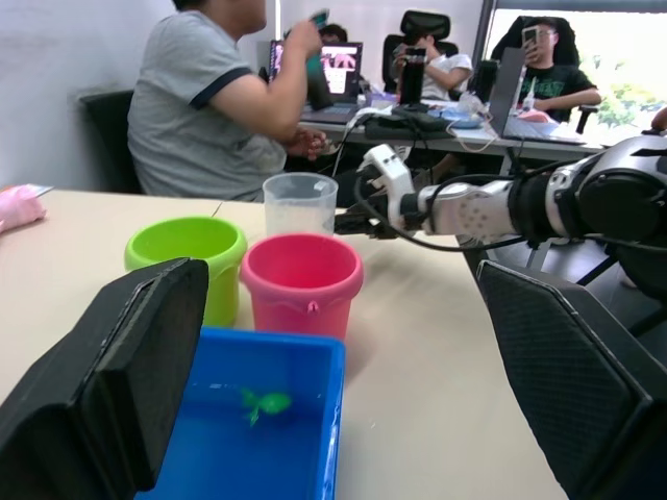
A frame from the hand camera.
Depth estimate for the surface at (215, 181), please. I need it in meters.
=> 0.991 m
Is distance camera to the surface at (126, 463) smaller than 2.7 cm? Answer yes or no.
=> no
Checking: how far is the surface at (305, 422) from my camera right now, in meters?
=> 0.320 m
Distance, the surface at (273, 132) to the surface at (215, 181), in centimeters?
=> 19.6 cm
